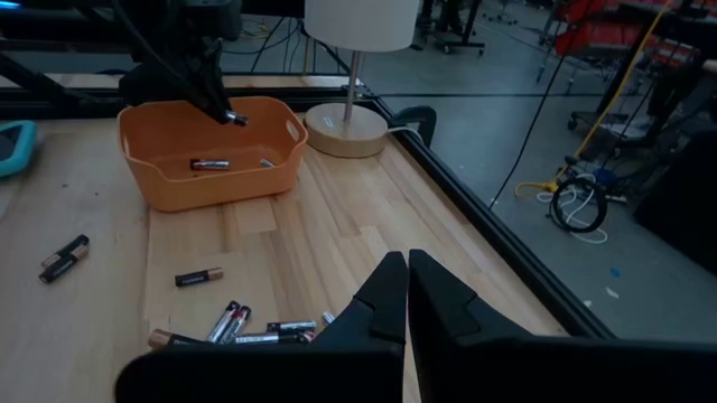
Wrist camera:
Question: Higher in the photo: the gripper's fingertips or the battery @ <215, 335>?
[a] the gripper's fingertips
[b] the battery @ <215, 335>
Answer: [a]

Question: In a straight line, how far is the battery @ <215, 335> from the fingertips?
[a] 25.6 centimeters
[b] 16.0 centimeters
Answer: [a]

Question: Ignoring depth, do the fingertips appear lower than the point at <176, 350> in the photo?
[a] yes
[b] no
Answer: [b]

